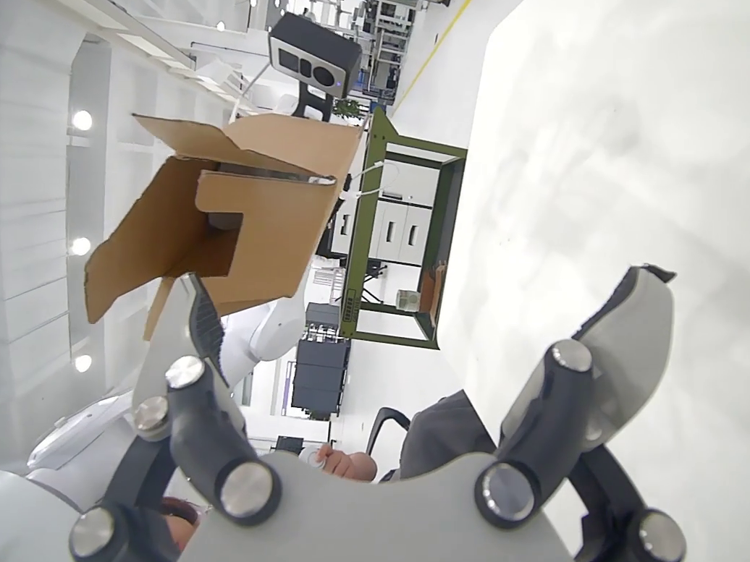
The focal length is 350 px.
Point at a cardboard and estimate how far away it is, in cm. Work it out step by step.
Pixel: (258, 262)
Endpoints: (140, 198), (312, 254)
Size in the image = sqrt((312 - 140)^2 + (254 - 198)^2) = 181 px
Actual size: about 8.2 cm
Depth = focal length * actual size / size in the image = 350 * 8.2 / 181 = 15.9 cm
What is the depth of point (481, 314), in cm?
51.6
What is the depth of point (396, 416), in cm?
104.3
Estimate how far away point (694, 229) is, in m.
0.212
